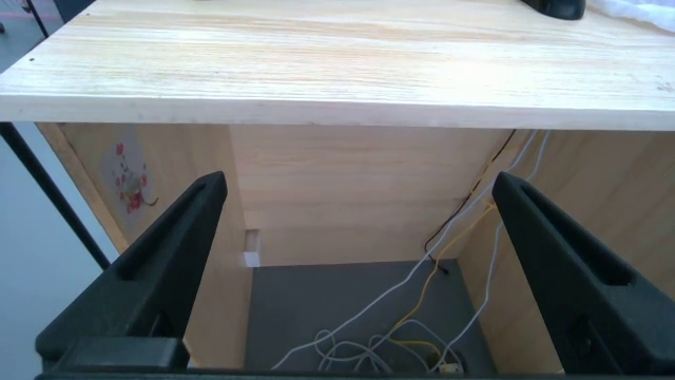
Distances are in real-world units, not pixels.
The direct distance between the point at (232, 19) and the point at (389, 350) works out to 102.2 cm.
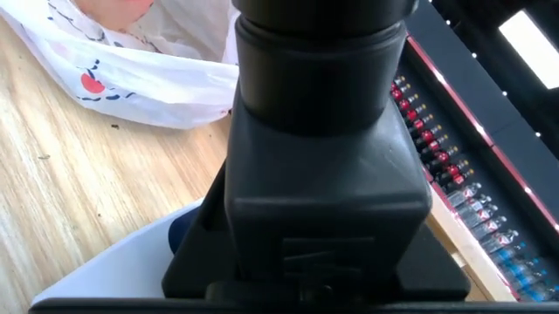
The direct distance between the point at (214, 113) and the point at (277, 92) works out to 21.1 cm.
